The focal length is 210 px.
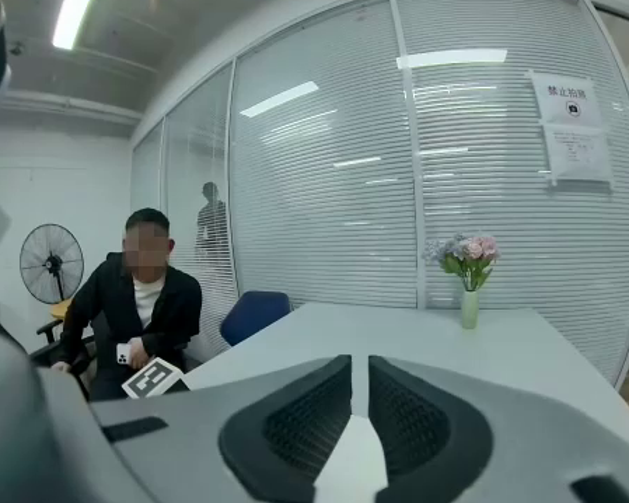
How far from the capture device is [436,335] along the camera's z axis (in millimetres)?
543

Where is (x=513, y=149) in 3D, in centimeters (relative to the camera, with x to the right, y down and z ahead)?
(71.5, -39.6, 51.9)

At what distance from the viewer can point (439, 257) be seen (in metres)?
0.58

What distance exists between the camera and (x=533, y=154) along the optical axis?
478 millimetres

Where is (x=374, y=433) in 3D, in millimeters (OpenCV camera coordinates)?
(84, 297, 267)

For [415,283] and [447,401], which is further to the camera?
[415,283]

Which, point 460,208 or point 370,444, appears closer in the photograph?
point 370,444

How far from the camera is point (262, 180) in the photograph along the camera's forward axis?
1.14m

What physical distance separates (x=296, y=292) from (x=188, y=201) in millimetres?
1207

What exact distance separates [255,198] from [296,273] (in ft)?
1.60

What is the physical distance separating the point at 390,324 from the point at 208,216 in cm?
137.4

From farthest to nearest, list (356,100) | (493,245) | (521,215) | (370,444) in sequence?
(356,100)
(521,215)
(493,245)
(370,444)

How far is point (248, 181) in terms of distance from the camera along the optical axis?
1.20 m

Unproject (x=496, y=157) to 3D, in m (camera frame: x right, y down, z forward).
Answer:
(0.657, -0.362, 0.560)

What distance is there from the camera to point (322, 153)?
0.94 meters

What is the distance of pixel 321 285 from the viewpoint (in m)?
1.02

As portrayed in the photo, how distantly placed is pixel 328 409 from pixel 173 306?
0.98m

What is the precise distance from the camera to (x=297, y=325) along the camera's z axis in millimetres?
781

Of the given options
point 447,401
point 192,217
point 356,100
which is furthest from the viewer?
point 192,217

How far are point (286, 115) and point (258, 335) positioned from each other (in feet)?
3.46

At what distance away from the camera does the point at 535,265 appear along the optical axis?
51.5 centimetres

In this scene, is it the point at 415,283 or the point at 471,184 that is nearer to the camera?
the point at 471,184

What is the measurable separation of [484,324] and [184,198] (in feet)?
6.84
